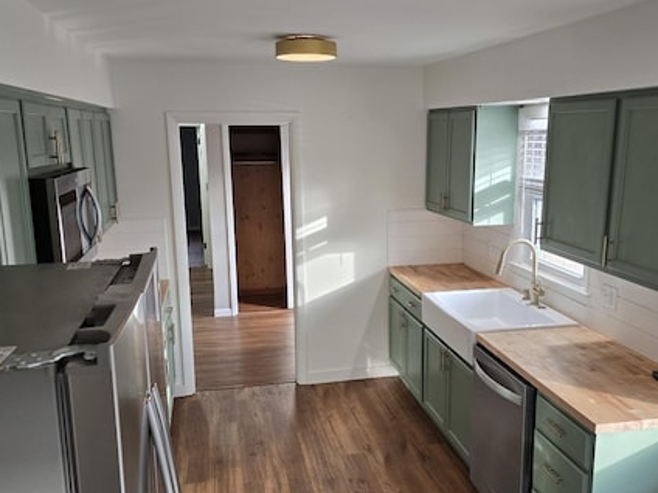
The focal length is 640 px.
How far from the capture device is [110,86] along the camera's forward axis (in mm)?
4348

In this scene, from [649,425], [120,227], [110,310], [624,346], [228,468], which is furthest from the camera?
[120,227]

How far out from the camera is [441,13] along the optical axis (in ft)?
8.49

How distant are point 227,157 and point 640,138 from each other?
506 cm

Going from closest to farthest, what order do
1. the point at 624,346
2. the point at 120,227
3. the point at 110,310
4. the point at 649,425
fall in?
the point at 110,310 < the point at 649,425 < the point at 624,346 < the point at 120,227

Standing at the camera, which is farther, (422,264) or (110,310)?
(422,264)

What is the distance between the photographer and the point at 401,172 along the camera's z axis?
4897mm

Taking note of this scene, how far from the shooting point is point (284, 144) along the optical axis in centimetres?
686

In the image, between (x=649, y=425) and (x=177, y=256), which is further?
(x=177, y=256)

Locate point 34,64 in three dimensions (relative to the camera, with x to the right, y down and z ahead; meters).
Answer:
(-1.10, -0.68, 2.46)

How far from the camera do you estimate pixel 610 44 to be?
8.49 ft

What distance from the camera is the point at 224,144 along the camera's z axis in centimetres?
686

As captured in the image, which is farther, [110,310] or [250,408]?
[250,408]

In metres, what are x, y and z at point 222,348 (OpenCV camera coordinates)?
(-0.98, 0.94, 5.96)

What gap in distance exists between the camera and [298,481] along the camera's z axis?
3.67 metres

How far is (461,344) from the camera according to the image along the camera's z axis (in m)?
3.51

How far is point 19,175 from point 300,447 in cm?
256

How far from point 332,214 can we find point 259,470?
1942 mm

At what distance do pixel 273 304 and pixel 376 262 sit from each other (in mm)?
2661

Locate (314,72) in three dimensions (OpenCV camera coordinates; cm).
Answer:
(-10, -125, 464)

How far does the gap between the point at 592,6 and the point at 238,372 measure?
3.91 metres

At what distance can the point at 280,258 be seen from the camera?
7780 mm

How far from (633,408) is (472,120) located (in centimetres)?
216
